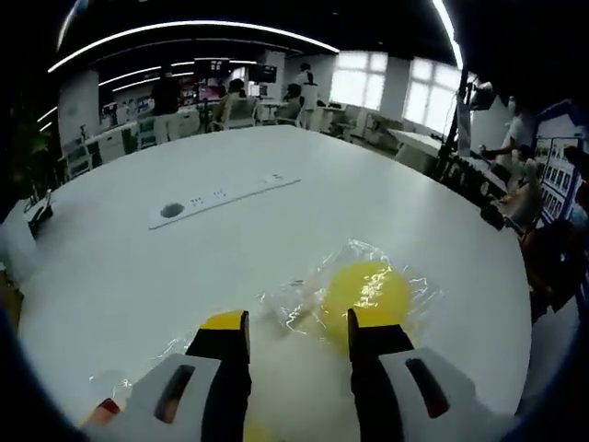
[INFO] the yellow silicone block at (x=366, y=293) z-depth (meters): 0.14
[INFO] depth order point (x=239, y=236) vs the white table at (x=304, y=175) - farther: white table at (x=304, y=175)
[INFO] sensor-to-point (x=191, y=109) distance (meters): 2.32
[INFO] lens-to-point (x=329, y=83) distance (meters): 4.54
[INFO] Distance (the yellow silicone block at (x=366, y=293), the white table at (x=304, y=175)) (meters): 0.31
